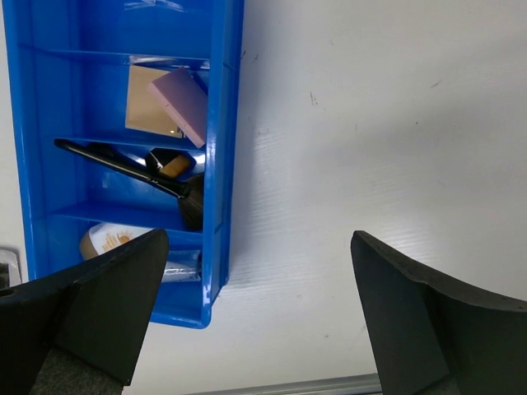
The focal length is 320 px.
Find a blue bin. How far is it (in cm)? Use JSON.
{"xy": [88, 34], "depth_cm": 35.3}
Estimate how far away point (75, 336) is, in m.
0.081
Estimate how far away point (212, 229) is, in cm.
29.5
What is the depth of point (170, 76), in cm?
31.3
